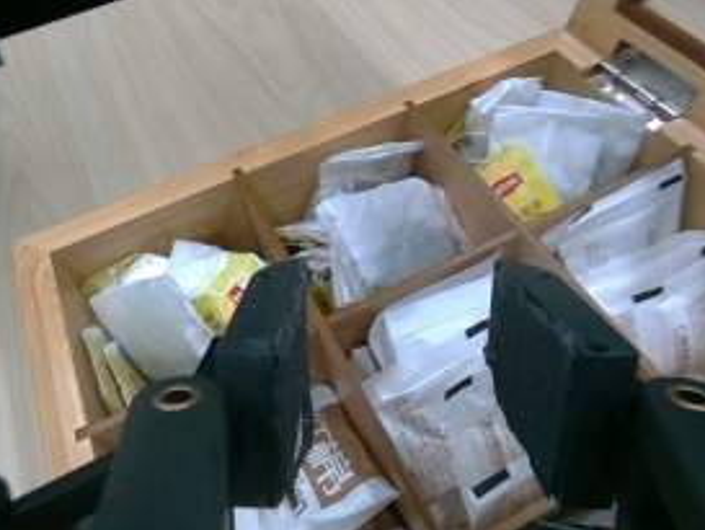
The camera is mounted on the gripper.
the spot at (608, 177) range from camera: 206 millimeters
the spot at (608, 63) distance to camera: 219 millimeters
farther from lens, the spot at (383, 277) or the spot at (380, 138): the spot at (380, 138)
